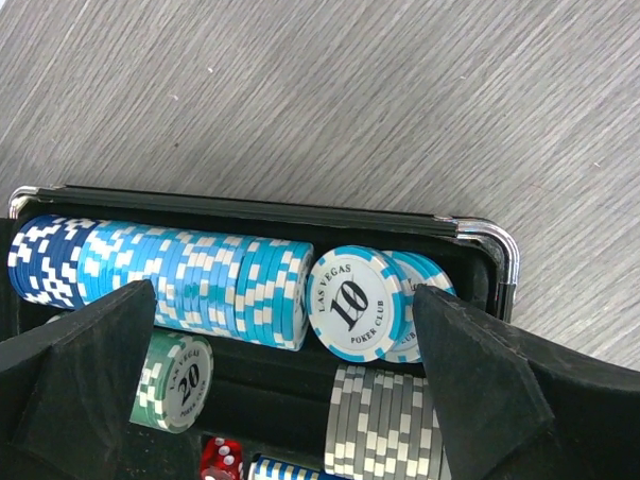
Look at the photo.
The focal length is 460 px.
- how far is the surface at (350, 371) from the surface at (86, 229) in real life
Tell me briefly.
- approx 0.117 metres
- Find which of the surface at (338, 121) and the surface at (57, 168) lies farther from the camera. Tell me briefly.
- The farther one is the surface at (57, 168).
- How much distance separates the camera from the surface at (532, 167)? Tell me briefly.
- Roughly 0.172 metres from the viewpoint.
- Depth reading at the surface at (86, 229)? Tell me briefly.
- Maybe 0.178 metres.
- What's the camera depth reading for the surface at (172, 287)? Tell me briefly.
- 0.161 metres or so.
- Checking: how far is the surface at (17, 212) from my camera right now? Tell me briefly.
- 0.192 metres.
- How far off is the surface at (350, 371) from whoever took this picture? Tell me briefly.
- Close to 0.167 metres.
